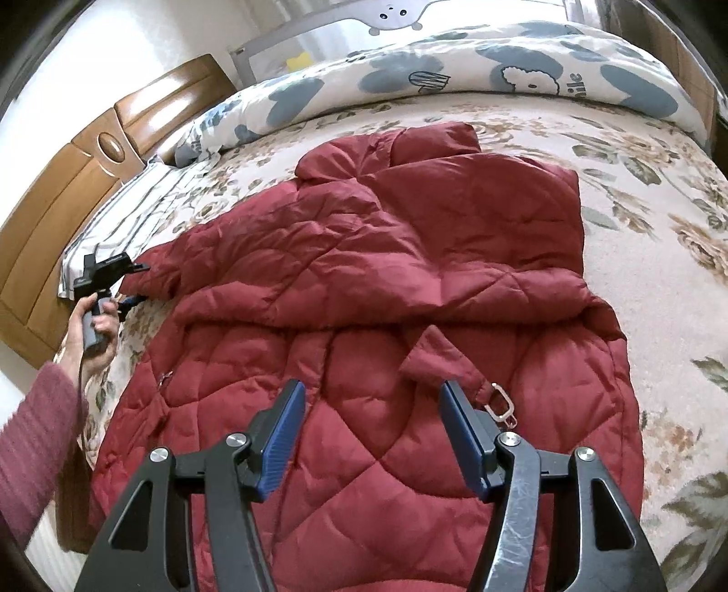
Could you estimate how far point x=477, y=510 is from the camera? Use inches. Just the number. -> 4.6
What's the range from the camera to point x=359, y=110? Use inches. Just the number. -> 24.7
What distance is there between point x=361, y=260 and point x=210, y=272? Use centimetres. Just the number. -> 18.8
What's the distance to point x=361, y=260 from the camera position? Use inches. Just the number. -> 8.1
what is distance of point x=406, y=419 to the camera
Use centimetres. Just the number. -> 15.9
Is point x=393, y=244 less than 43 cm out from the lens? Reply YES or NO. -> YES
